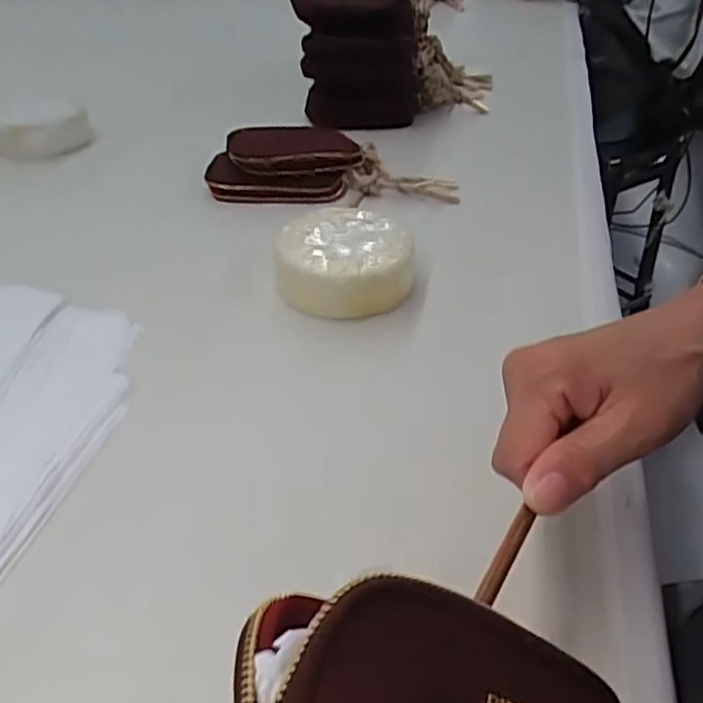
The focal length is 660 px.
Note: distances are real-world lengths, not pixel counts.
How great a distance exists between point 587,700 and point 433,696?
5.7cm

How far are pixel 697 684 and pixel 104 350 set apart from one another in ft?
1.17

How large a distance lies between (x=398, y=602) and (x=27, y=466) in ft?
0.83

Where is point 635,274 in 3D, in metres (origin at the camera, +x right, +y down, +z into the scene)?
(0.747, -0.204, 1.731)

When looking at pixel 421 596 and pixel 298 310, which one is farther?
pixel 298 310

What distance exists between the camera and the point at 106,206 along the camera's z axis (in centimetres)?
91.9

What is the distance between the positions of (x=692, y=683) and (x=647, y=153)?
4.669 feet

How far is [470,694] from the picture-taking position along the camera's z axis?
15.6cm

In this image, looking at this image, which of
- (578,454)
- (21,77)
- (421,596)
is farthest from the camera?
(21,77)

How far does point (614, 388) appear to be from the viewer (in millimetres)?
257

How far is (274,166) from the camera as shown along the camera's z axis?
57.8 cm

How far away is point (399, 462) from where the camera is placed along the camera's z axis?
488 millimetres

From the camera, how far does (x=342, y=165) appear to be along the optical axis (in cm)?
60.0

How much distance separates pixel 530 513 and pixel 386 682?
11.1cm

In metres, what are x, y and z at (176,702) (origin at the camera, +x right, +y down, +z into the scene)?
(-0.097, 0.194, 0.364)

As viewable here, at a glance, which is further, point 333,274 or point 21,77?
point 21,77

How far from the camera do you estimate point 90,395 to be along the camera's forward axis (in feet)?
1.24

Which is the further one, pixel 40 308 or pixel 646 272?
pixel 646 272

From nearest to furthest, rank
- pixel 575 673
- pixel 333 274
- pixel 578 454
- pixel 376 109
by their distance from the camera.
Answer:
1. pixel 575 673
2. pixel 578 454
3. pixel 333 274
4. pixel 376 109

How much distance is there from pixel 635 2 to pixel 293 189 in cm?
122.1

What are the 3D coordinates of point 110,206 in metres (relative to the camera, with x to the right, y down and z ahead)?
(-0.339, -0.203, 0.924)

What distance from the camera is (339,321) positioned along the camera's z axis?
44.7 cm

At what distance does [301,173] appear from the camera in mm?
580
